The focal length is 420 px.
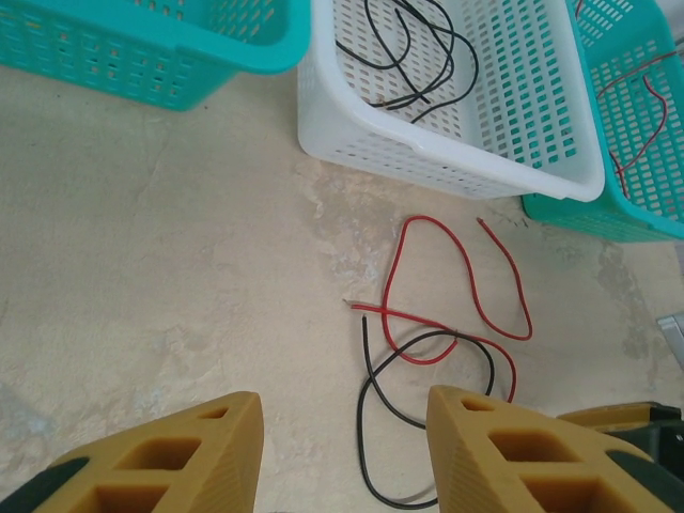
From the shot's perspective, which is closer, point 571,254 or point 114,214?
point 114,214

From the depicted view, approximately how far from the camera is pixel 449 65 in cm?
43.6

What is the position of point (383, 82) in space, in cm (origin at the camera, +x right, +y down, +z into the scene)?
(4.1, -15.5, 37.6)

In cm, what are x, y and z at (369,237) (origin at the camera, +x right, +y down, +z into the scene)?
(2.5, -1.3, 32.9)

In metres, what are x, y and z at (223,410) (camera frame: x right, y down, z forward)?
(-0.022, 0.030, 0.080)

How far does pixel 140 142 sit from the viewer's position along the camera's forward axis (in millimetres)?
257

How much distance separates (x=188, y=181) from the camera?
26.6 cm

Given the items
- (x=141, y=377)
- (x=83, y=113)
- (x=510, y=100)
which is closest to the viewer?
(x=141, y=377)

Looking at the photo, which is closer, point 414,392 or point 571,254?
point 414,392

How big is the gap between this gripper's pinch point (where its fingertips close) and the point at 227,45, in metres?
0.160

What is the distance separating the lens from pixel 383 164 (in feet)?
1.012

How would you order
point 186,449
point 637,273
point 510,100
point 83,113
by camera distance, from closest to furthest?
point 186,449
point 83,113
point 510,100
point 637,273

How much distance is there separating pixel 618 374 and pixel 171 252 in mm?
480

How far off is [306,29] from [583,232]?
0.414 meters

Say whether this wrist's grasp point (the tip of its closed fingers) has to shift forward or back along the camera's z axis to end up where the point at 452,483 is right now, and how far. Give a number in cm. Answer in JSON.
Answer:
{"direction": "back", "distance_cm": 1.9}

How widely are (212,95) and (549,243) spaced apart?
37.5 cm

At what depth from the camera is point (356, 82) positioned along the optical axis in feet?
1.177

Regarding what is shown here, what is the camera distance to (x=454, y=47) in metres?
0.445

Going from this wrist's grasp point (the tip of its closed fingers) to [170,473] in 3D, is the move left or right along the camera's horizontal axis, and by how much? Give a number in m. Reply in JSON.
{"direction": "left", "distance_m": 0.025}

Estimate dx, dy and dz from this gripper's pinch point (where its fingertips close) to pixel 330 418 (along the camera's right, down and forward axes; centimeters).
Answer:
(-0.5, 7.3, 17.8)

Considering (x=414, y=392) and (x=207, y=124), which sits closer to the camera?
(x=207, y=124)

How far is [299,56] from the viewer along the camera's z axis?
0.661 feet

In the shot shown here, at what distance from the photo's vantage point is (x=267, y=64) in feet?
0.625

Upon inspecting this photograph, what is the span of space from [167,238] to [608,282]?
498 mm

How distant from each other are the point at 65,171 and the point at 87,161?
13 mm

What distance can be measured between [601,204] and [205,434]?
1.272 feet

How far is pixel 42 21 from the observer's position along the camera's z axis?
178 mm
